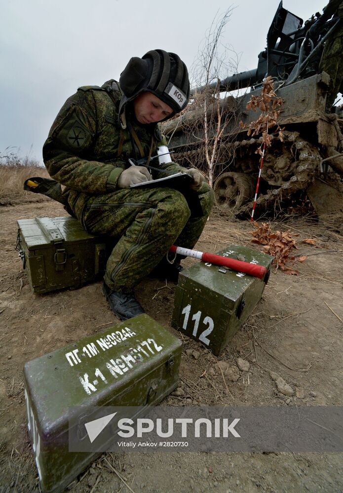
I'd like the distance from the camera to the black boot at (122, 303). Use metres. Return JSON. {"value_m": 1.32}
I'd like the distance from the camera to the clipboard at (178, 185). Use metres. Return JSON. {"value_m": 1.35}
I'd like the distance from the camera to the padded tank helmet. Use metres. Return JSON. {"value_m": 1.24}
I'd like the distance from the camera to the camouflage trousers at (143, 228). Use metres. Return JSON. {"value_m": 1.25}
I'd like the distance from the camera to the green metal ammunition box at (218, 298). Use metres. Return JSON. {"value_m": 1.12}
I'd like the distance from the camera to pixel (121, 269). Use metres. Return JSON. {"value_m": 1.28}
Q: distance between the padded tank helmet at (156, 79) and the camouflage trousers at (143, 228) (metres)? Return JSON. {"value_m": 0.61}
